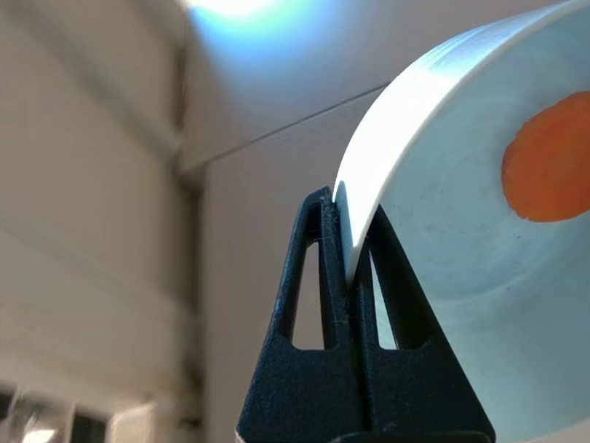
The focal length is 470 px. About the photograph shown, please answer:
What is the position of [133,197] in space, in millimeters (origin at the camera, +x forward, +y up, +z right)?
(441, 21, -150)

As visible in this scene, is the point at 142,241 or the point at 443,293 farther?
the point at 142,241

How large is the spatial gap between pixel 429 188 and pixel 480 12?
395 millimetres

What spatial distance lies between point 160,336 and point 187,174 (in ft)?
0.696

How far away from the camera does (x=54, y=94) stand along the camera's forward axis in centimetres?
39.0

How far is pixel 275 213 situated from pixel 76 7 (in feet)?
0.911

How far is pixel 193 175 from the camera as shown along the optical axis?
53.6cm

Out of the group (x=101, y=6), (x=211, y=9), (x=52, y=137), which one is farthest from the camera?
(x=211, y=9)

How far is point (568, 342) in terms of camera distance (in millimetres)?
169

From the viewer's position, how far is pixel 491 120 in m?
0.152

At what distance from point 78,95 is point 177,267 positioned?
0.177 meters

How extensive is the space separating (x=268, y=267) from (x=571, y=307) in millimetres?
254

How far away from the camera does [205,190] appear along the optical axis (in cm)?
49.5

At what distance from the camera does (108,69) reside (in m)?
0.474

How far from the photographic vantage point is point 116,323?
0.354 meters

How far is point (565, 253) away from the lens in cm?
17.8

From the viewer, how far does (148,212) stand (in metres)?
0.453

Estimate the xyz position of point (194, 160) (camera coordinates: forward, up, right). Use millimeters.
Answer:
(534, 67, -112)

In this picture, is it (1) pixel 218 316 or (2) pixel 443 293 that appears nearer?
(2) pixel 443 293

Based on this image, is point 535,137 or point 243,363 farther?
point 243,363

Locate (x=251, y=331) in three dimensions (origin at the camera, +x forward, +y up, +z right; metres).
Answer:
(0.365, -0.085, -0.034)

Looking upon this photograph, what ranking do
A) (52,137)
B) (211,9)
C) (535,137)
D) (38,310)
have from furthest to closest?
(211,9) → (52,137) → (38,310) → (535,137)

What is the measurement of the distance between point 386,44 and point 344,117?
0.108 metres
